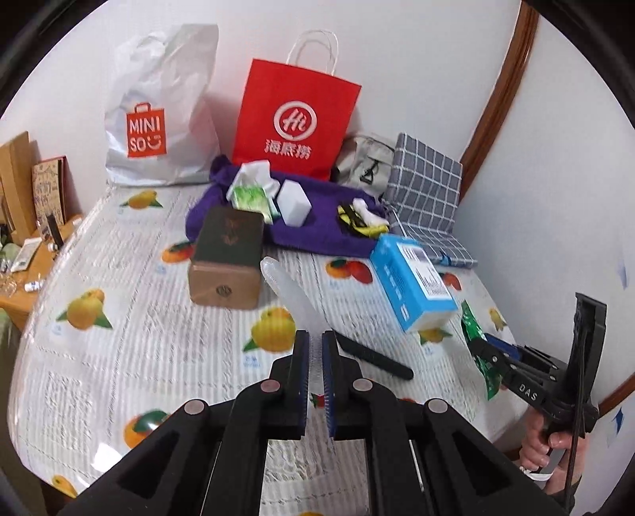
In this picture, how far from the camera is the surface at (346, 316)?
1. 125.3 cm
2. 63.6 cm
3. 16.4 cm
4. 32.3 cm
4.
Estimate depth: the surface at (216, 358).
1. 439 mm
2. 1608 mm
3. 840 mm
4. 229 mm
4.
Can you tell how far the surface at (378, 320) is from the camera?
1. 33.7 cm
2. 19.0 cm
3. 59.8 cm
1.
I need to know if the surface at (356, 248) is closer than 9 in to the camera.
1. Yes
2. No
2.
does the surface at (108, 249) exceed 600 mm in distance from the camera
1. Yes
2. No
2.
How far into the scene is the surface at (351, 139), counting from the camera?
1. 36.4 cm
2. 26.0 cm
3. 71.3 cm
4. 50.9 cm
4.
